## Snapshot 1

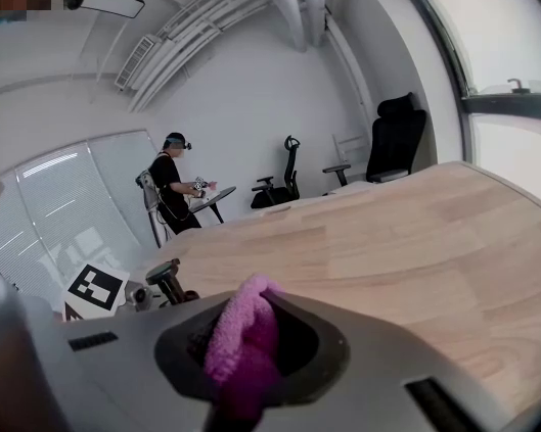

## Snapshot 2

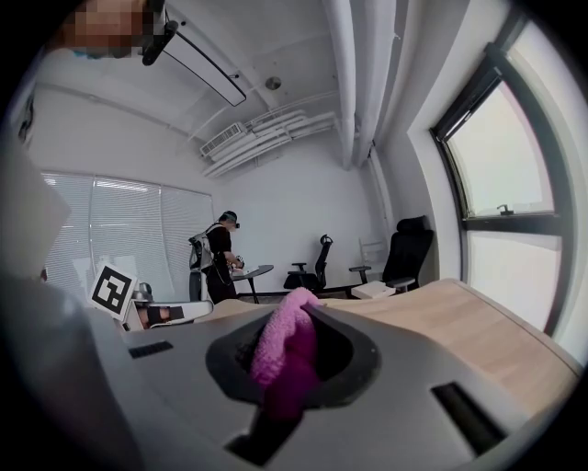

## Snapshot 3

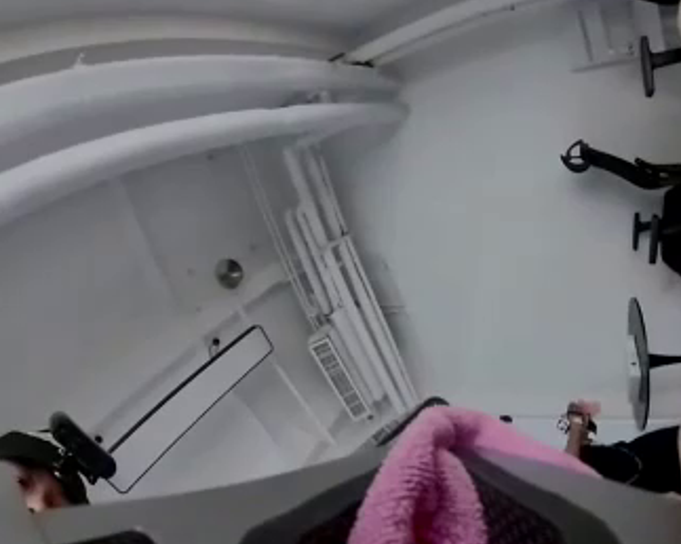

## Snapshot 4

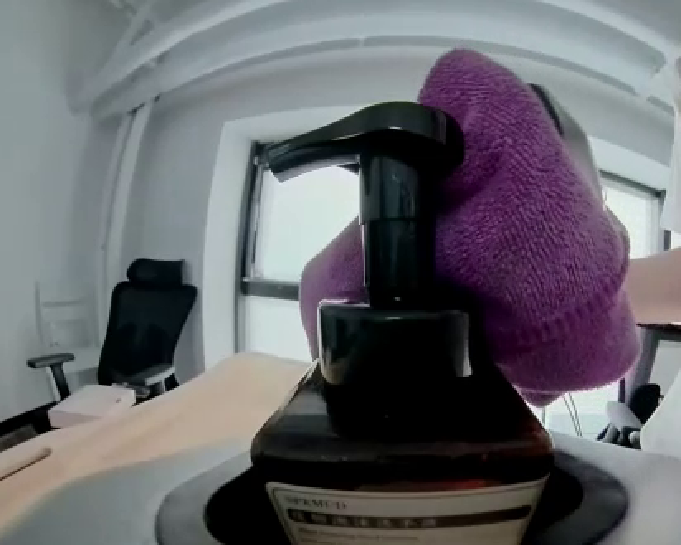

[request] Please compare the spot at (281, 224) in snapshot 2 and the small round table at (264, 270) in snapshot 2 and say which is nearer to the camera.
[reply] the small round table at (264, 270) in snapshot 2
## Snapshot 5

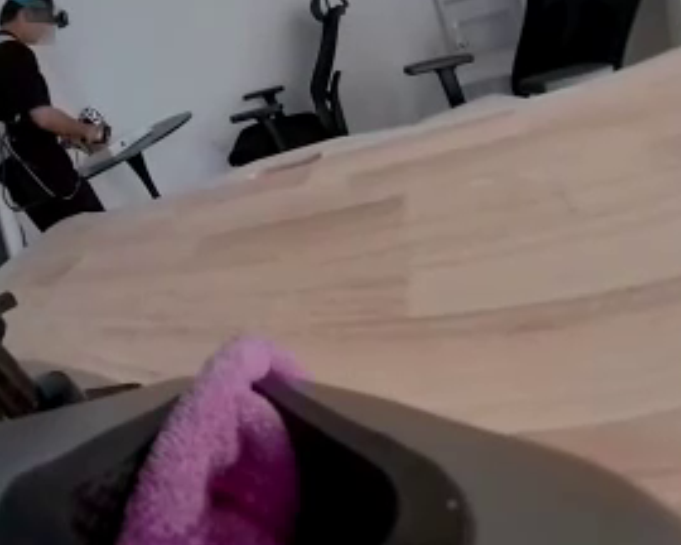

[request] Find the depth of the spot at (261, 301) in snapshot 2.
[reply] approximately 2.3 meters
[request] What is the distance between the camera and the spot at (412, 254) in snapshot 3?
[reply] approximately 2.6 meters
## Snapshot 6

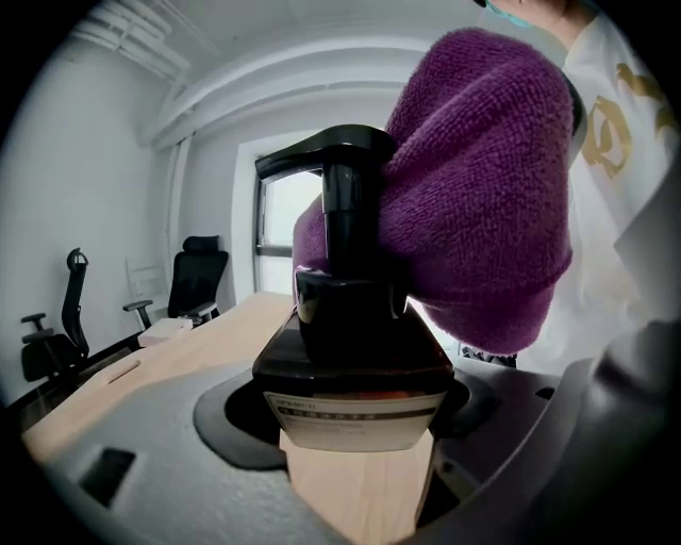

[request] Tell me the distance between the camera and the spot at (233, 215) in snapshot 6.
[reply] approximately 1.1 meters
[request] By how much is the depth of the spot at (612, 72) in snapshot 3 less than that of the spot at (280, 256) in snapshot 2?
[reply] 1.2 meters
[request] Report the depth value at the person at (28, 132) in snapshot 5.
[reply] approximately 1.0 meters
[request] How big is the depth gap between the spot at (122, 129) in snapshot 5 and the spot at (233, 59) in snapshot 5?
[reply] approximately 0.3 meters
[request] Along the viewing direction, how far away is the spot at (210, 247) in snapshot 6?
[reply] approximately 1.1 meters
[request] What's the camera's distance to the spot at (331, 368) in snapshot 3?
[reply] approximately 2.6 meters
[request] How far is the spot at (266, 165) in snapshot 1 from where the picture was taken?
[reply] approximately 2.1 meters
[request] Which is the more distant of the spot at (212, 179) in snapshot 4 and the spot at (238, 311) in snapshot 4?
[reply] the spot at (238, 311) in snapshot 4
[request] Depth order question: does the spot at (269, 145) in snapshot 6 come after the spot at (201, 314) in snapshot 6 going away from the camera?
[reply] yes
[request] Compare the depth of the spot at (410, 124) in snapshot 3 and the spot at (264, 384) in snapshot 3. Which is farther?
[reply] the spot at (264, 384) in snapshot 3
